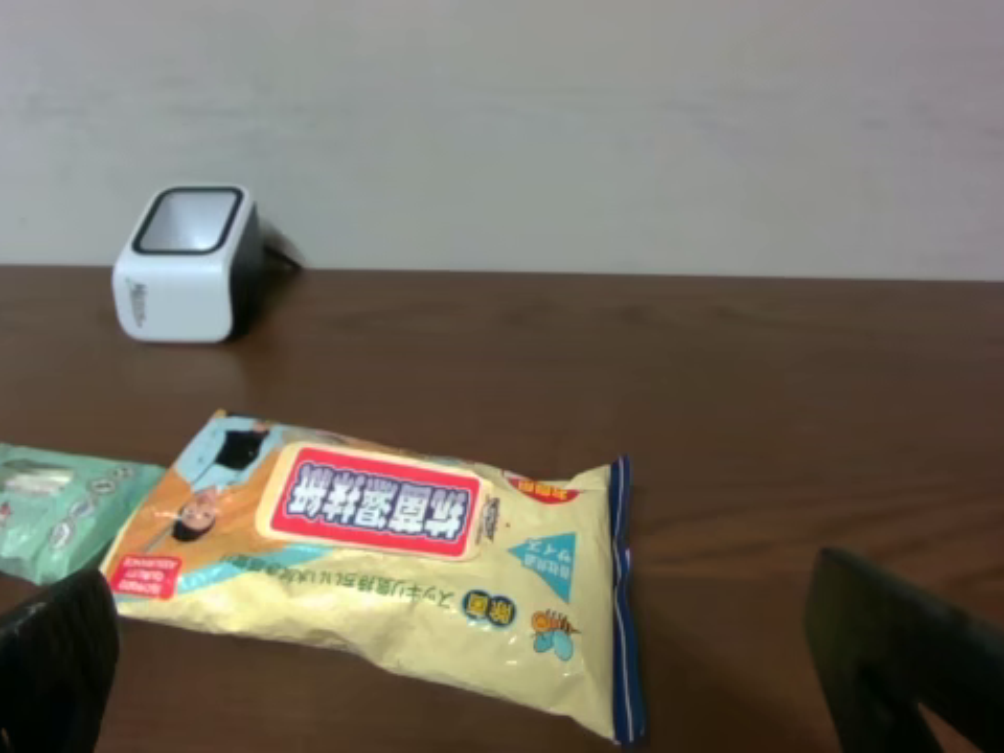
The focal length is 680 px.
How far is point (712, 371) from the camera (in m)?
0.449
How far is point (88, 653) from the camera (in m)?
0.088
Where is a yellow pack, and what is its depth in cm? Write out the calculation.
Position in the image: (312, 536)
Edge pixels: (163, 482), (627, 601)
Apparent span = √((627 − 163)² + (601 − 482)²) = 479 px
Physical span ≈ 19.8 cm
Depth = focal length × physical span / apparent span = 680 × 19.8 / 479 = 28.1 cm
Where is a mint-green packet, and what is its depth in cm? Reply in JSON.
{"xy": [24, 513], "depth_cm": 30.4}
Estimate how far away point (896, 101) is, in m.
0.498
